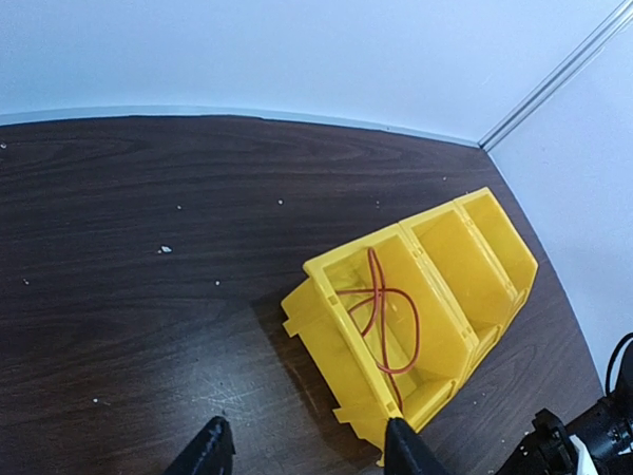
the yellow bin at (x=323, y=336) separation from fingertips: 18.9 cm.
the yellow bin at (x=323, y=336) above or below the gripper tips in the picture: Above.
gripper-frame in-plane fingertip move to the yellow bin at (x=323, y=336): Right 1.3 cm; down 9.1 cm.
